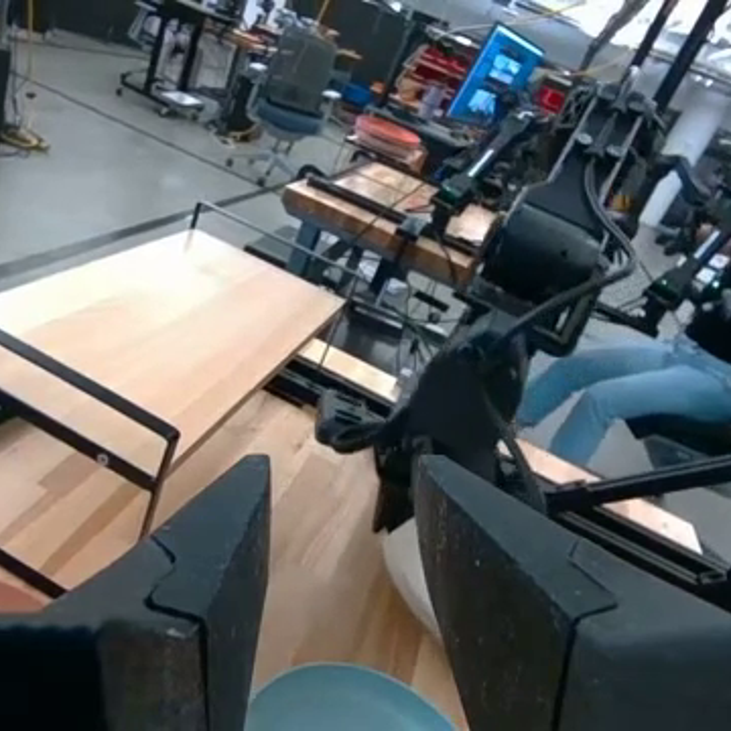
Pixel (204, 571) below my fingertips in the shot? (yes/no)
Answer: yes
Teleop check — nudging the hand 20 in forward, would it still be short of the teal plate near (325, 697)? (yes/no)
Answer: no
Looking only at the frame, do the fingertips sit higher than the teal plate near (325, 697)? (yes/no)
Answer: yes
